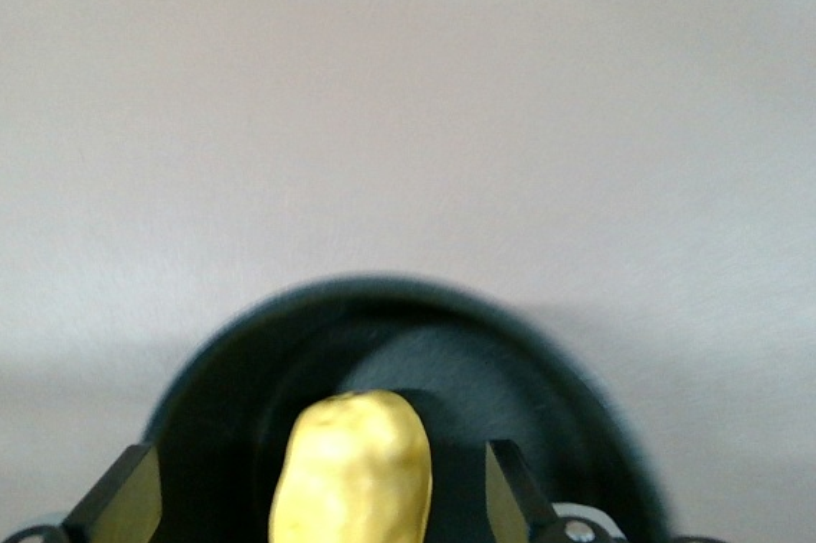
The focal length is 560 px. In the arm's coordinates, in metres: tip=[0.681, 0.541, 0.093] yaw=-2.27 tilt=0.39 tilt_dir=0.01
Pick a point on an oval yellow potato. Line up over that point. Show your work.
Oval yellow potato: pixel (351, 499)
Where the gripper would land: (351, 436)
Gap right in the image ≈ 0.000 m
Gap up in the image ≈ -0.020 m
Image right, in the arm's axes = (cos(yaw), sin(yaw)) = (cos(-2.27), sin(-2.27)) = (-0.644, -0.765)
Image up, in the arm's axes = (-sin(yaw), cos(yaw)) = (0.765, -0.644)
Move = gap right * image right + gap up * image up = 0.000 * (-0.644, -0.765) + (-0.020) * (0.765, -0.644) = (-0.015, 0.013) m
New position = tip + move = (0.681, 0.541) + (-0.015, 0.013) = (0.666, 0.554) m
Distance to move = sqrt((-0.015)^2 + 0.013^2) = 0.01985 m
Lined up before moving (within 0.02 m)? 0.01985 < 0.02, so yes
